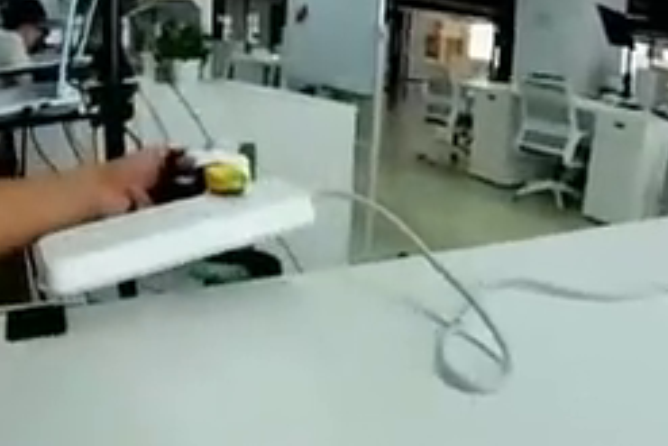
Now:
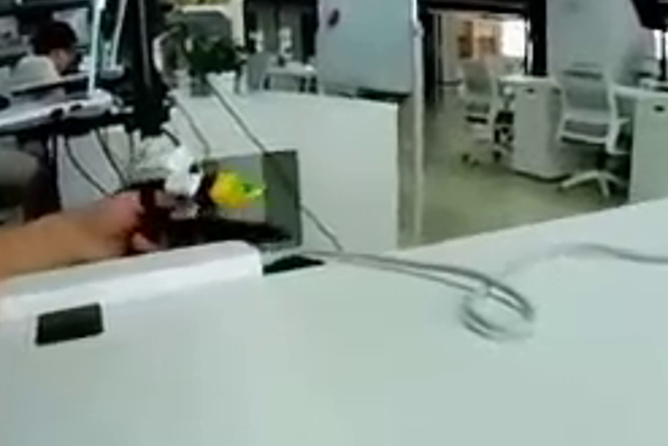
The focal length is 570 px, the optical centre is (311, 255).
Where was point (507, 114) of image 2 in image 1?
[467, 118]
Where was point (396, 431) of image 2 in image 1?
[326, 442]
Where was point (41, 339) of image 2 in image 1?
[12, 336]
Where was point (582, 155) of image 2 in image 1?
[539, 165]
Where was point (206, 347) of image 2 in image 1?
[163, 355]
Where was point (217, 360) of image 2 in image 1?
[173, 368]
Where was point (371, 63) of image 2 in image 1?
[336, 62]
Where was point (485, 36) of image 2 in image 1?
[453, 37]
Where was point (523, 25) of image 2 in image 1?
[492, 29]
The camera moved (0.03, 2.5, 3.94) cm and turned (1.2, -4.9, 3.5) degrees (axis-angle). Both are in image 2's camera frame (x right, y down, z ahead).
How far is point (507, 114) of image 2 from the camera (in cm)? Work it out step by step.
In image 1: (467, 118)
Lens distortion: too large to triangulate
Depth ≈ 452.4 cm
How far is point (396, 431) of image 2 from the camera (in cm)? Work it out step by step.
In image 1: (326, 442)
Lens distortion: too large to triangulate
Depth ≈ 26.2 cm
